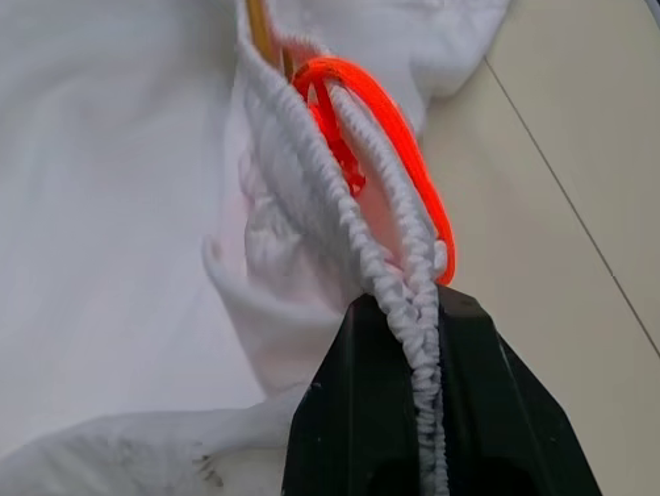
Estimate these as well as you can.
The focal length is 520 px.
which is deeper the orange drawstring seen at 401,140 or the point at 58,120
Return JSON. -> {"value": "point at 58,120"}
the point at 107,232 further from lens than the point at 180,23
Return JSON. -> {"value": false}
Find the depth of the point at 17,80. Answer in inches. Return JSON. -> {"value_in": 9.6}
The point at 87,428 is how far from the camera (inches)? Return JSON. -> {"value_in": 6.3}
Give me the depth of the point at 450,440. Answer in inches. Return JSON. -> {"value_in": 2.5}
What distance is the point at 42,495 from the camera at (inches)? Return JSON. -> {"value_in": 6.3}
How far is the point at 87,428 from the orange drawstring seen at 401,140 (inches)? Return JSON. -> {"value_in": 5.1}
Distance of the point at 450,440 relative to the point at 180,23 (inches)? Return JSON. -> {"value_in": 10.9}
